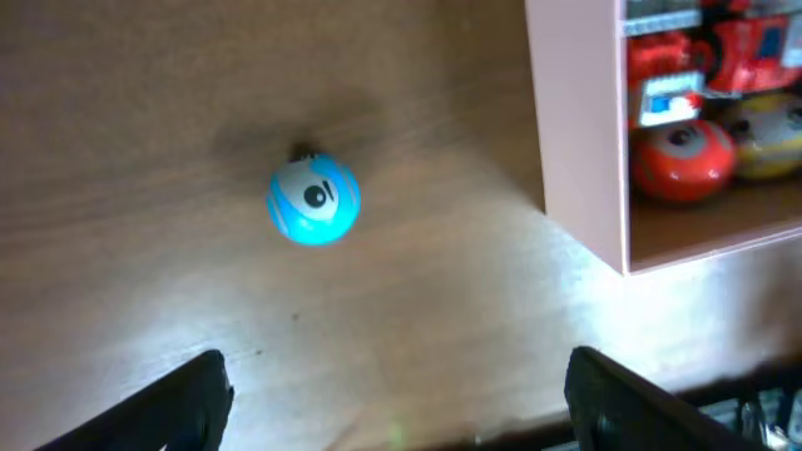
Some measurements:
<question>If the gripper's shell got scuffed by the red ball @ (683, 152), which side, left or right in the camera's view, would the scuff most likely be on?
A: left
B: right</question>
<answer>B</answer>
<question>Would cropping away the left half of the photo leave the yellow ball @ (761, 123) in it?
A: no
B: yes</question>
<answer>B</answer>
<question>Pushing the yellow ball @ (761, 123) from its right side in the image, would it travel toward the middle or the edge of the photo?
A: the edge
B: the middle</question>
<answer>B</answer>
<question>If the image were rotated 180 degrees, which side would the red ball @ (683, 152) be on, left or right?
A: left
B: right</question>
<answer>A</answer>
